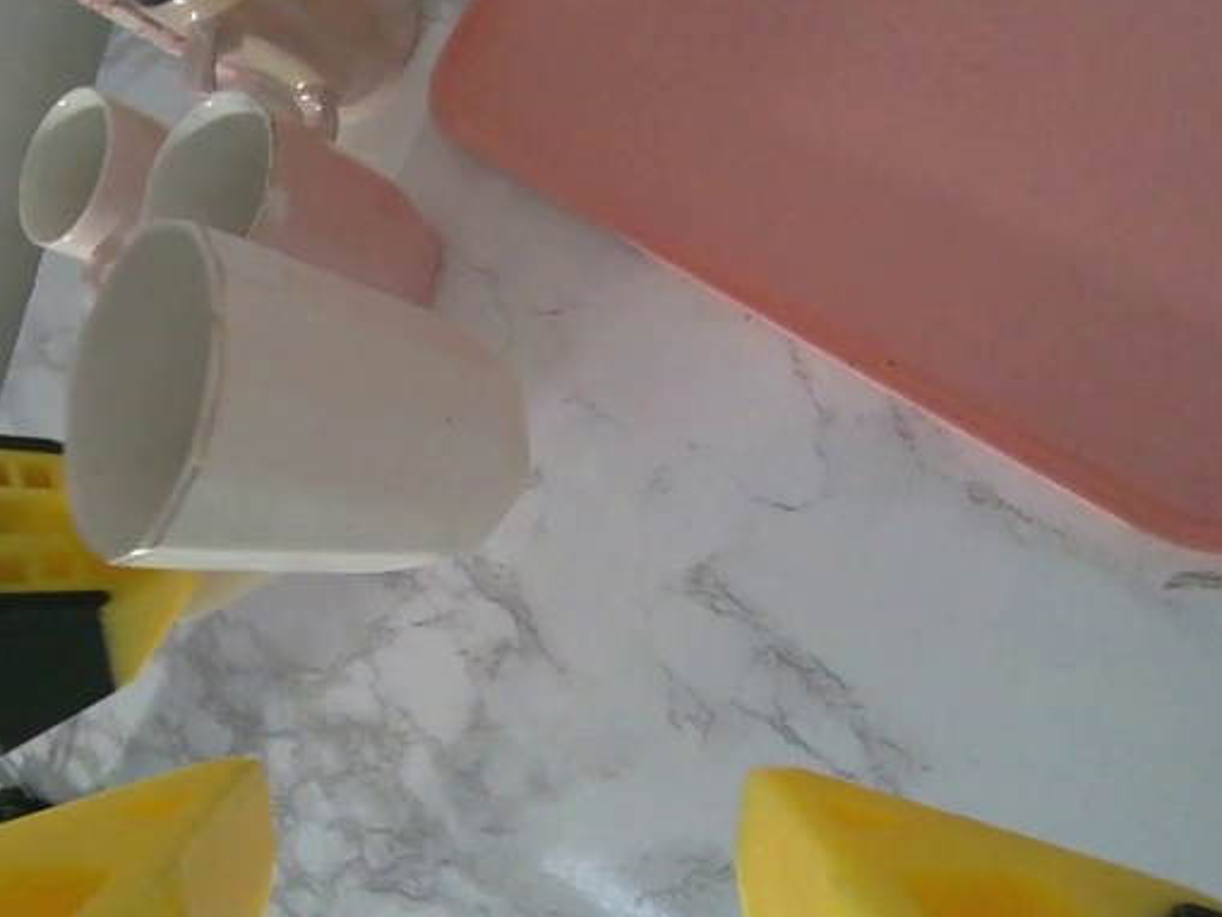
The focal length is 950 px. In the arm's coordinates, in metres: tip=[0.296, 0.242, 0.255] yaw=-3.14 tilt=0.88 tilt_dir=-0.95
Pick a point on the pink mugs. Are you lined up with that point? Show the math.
Pink mugs: pixel (330, 224)
Spot straight below the gripper: (965, 726)
Error right in the picture ~ -0.195 m
Error up in the picture ~ 0.187 m
Picture right, in the arm's axes = (cos(yaw), sin(yaw)) = (cos(-3.14), sin(-3.14)) = (-1.000, -0.002)
Picture up, in the arm's axes = (-sin(yaw), cos(yaw)) = (0.002, -1.000)
Move = error right * picture right + error up * picture up = -0.195 * (-1.000, -0.002) + 0.187 * (0.002, -1.000) = (0.195, -0.187) m
New position = tip + move = (0.296, 0.242) + (0.195, -0.187) = (0.491, 0.055) m
Length of the move = sqrt(0.195**2 + (-0.187)**2) = 0.270 m
Lined up (within 0.02 m)? 0.270 >= 0.02, so no
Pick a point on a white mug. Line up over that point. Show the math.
White mug: pixel (308, 426)
Spot straight below the gripper: (965, 726)
Error right in the picture ~ -0.107 m
Error up in the picture ~ 0.071 m
Picture right, in the arm's axes = (cos(yaw), sin(yaw)) = (cos(-3.14), sin(-3.14)) = (-1.000, -0.002)
Picture up, in the arm's axes = (-sin(yaw), cos(yaw)) = (0.002, -1.000)
Move = error right * picture right + error up * picture up = -0.107 * (-1.000, -0.002) + 0.071 * (0.002, -1.000) = (0.107, -0.071) m
New position = tip + move = (0.296, 0.242) + (0.107, -0.071) = (0.403, 0.171) m
Length of the move = sqrt(0.107**2 + (-0.071)**2) = 0.128 m
Already lined up (within 0.02 m)? 0.128 >= 0.02, so no
